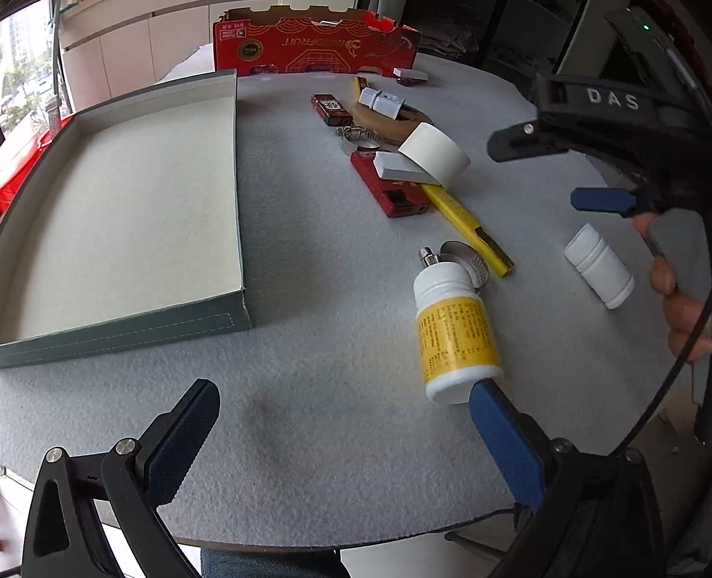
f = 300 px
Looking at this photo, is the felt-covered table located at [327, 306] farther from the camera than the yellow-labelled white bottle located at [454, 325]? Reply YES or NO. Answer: YES
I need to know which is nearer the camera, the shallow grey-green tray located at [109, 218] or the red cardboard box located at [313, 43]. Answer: The closer one is the shallow grey-green tray.
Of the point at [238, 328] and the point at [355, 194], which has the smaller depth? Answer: It's the point at [238, 328].
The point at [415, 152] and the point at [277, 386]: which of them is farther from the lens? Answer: The point at [415, 152] is the more distant one.
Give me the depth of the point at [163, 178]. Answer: Close to 0.185m.
